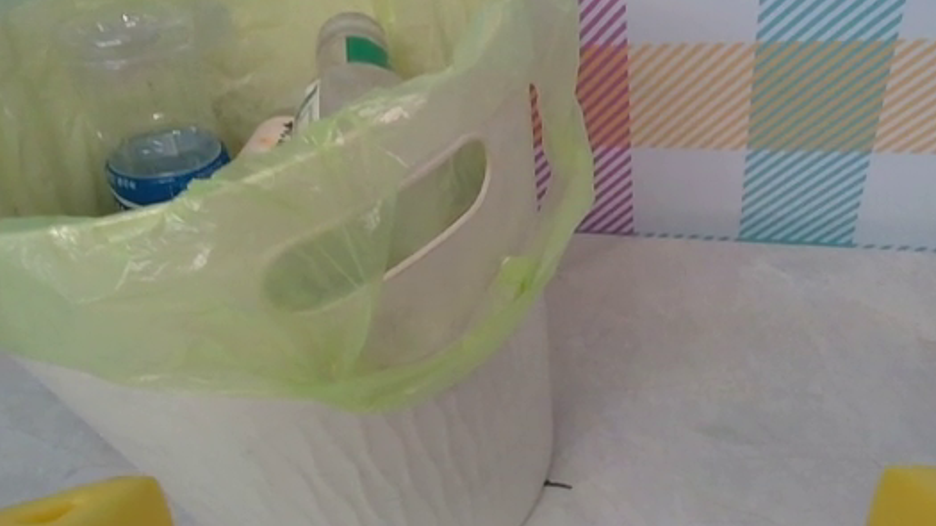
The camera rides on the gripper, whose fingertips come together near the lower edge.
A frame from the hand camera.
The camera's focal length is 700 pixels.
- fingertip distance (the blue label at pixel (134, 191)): 32 centimetres.
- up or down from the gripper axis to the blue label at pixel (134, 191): Down.
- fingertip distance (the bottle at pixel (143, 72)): 37 centimetres.
